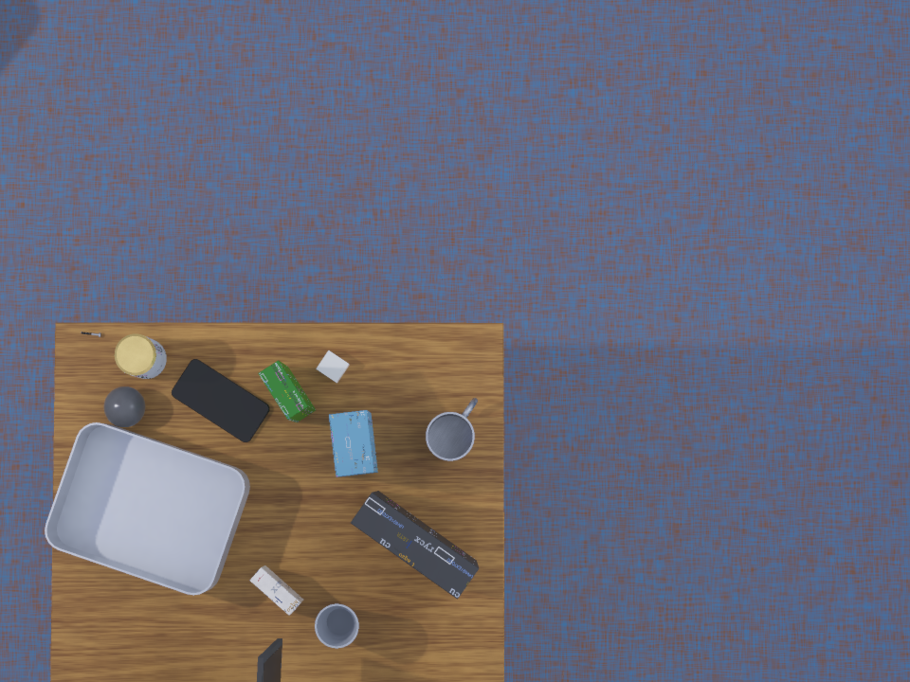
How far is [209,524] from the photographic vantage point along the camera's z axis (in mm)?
3197

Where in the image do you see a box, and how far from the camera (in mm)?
(277, 589), 3120 mm

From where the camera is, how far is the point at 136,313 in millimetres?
3912

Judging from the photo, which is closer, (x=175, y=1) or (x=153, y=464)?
(x=153, y=464)

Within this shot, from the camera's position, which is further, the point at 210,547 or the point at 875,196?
the point at 875,196

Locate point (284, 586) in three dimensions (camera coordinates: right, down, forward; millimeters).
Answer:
(-272, 394, 3140)

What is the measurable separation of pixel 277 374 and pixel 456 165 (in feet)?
3.377

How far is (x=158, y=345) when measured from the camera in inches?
124.76

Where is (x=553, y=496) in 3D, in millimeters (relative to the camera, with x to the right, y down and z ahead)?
(194, 309, 3890)

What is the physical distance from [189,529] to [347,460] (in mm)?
332

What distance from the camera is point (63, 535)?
10.482 feet

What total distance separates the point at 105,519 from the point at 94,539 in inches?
1.46

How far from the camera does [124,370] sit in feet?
10.156

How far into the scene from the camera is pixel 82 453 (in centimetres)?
320.4

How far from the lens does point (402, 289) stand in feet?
12.851

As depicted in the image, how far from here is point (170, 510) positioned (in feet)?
10.492

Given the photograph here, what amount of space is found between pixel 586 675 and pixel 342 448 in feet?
3.462

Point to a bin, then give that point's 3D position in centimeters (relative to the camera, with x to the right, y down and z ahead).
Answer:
[147, 509], at (-50.1, 27.4, 319.8)
